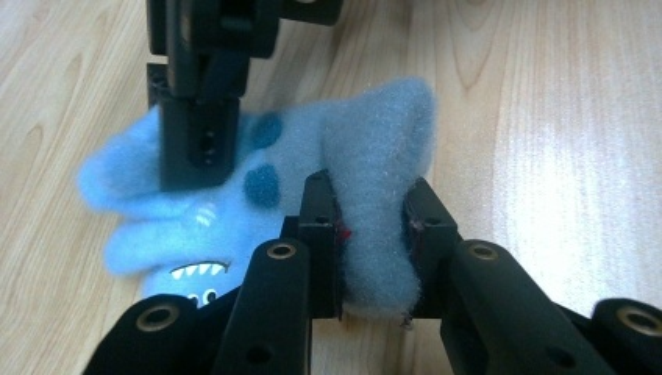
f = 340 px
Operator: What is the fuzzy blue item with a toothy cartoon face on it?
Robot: A glove or sock
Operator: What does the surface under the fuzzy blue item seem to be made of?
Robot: It seems to be made of light-colored wood or a wood-look laminate.
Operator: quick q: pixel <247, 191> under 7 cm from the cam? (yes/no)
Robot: No
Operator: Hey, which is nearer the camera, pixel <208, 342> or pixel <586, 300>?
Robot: pixel <208, 342>
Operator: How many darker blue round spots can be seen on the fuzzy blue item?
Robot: There are two darker blue spots visible.
